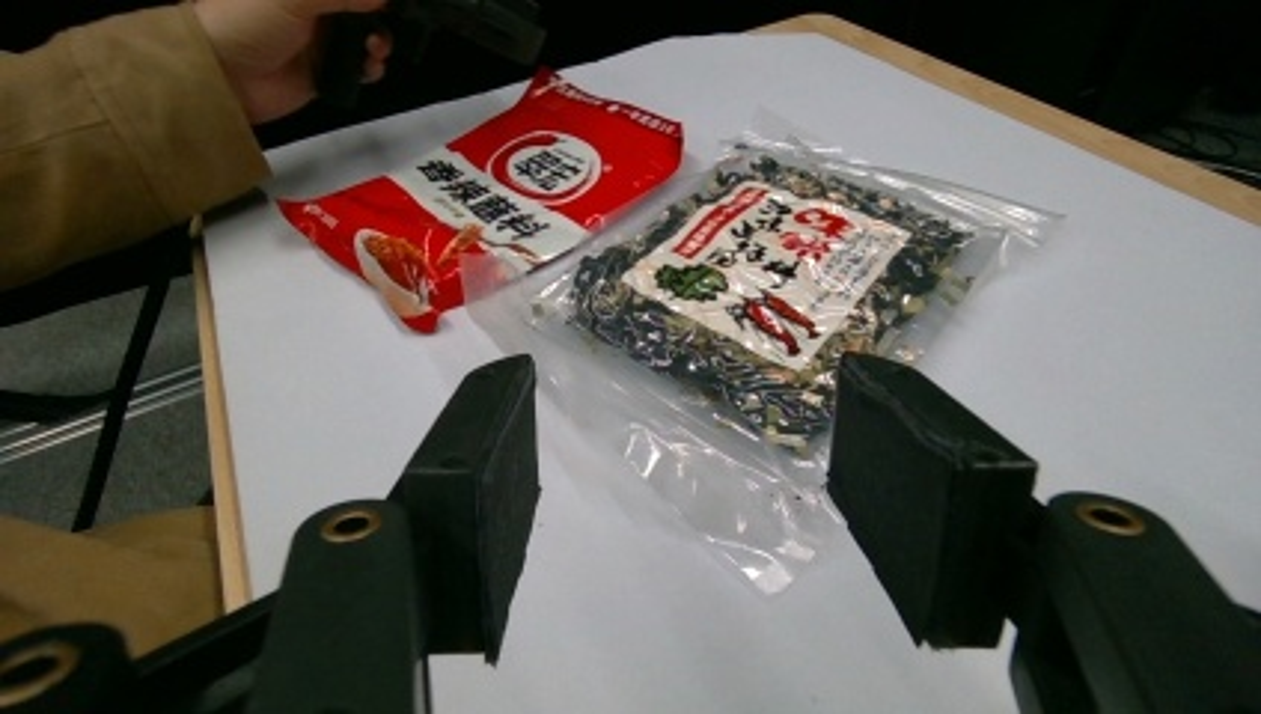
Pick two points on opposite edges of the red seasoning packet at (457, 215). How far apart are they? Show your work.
Real size ≈ 21.3 cm
Opposite edges: (350, 268), (656, 117)
Size in pixels = sqrt((656 - 350)^2 + (268 - 117)^2) = 341 px
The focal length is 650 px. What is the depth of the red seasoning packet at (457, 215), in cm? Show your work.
Depth = focal length * real size / size in pixels = 650 * 21.3 / 341 = 40.6 cm
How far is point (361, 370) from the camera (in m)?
0.31
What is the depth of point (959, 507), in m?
0.07
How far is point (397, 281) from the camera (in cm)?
33.0
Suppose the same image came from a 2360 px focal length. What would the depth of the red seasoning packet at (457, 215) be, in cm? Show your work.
Depth = focal length * real size / size in pixels = 2360 * 21.3 / 341 = 147.4 cm
